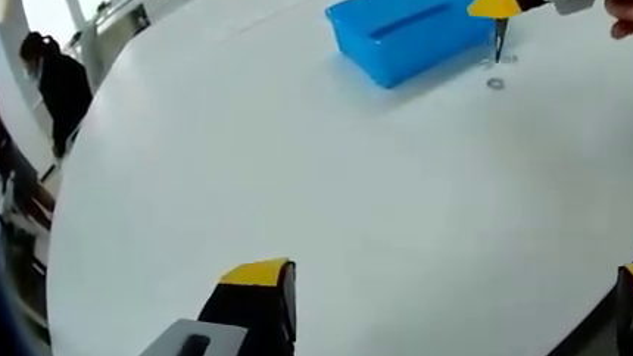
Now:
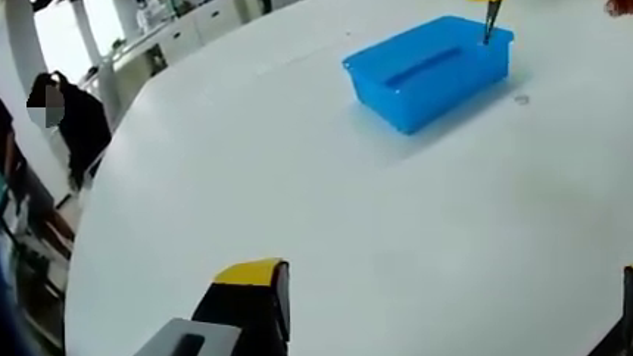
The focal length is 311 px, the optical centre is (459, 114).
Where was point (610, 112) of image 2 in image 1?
[602, 78]
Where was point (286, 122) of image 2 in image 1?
[265, 75]
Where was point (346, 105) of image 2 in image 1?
[328, 56]
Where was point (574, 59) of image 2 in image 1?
[567, 22]
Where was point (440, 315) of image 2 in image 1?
[419, 281]
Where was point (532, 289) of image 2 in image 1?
[516, 256]
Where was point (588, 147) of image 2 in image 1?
[578, 111]
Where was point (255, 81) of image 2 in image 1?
[236, 35]
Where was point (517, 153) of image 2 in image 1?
[504, 112]
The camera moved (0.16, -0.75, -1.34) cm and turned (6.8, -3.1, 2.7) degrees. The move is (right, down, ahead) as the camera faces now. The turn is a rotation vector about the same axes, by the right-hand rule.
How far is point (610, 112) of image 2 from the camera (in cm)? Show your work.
Match in image 1: (602, 78)
Lens distortion: too large to triangulate
Depth ≈ 29.8 cm
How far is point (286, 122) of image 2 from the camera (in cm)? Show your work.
Match in image 1: (265, 75)
Lens distortion: too large to triangulate
Depth ≈ 34.5 cm
